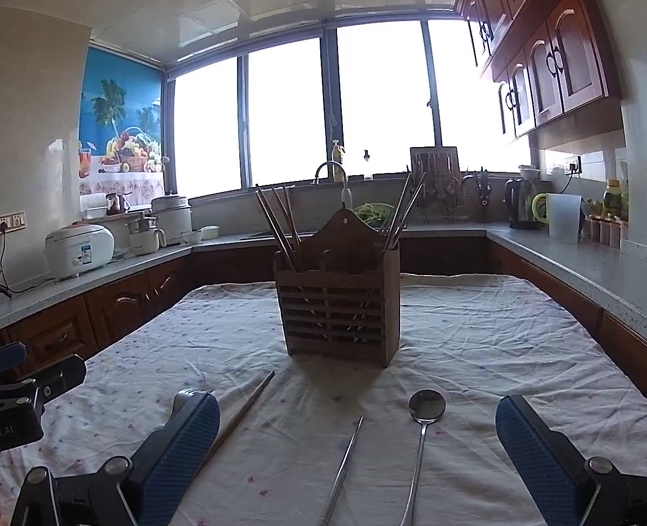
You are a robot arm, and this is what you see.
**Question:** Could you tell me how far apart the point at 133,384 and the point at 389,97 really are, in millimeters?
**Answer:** 2149

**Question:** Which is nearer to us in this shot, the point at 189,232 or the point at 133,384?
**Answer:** point at 133,384

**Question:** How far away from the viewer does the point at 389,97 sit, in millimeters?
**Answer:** 1979

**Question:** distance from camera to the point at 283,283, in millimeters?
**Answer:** 424

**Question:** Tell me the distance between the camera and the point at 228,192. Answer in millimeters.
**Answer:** 2305

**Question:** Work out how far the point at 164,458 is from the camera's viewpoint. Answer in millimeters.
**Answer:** 68

